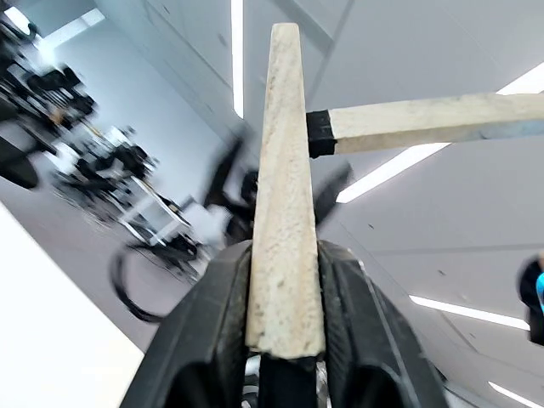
| the leg at <286, 186> distance to camera | 9.4 cm. |
| point <409, 145> depth value | 13.1 cm. |
| depth to point <259, 351> | 6.8 cm. |
